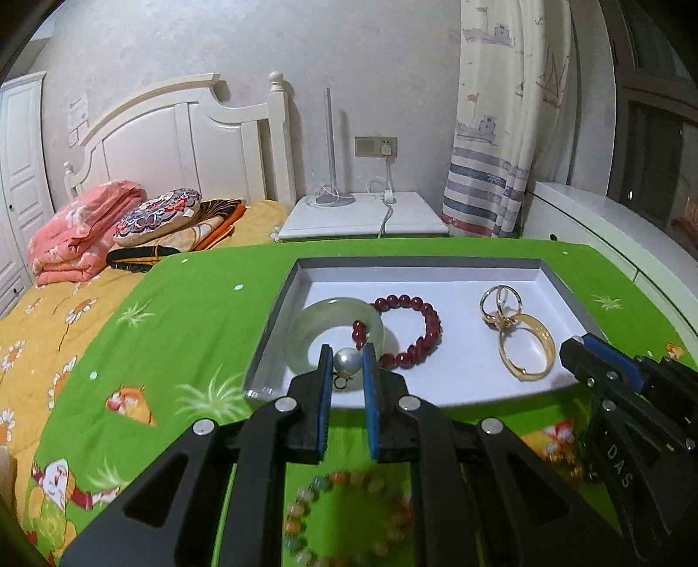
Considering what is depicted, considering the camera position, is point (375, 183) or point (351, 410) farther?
point (375, 183)

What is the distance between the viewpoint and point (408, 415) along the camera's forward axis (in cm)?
7.5

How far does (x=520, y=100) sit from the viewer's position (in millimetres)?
498

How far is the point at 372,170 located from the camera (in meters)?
1.059

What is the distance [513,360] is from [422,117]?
106.8 centimetres

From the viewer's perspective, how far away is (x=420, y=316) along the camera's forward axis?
0.240 m

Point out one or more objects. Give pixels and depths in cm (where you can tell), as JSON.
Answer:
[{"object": "pastel bead bracelet", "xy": [344, 514]}, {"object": "shallow white tray", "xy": [436, 274], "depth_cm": 27.9}, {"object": "nightstand", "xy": [362, 213], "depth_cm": 88.4}, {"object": "cloth", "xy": [175, 326], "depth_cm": 24.0}, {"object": "bed", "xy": [66, 305]}, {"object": "wide gold bangle", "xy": [525, 345]}]

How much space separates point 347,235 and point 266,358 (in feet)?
2.086

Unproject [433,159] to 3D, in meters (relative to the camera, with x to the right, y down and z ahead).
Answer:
(0.365, -0.546, 1.021)

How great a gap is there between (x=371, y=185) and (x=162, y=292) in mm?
976

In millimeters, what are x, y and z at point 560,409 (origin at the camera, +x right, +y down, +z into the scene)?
(162, 94, 142)

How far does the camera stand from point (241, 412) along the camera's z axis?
0.544 ft

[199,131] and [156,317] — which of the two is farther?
[199,131]

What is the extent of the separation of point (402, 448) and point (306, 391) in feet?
0.128

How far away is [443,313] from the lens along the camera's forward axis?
241mm

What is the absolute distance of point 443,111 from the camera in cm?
89.5

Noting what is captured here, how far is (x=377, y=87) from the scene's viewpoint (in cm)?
85.1

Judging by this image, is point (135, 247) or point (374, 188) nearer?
point (135, 247)
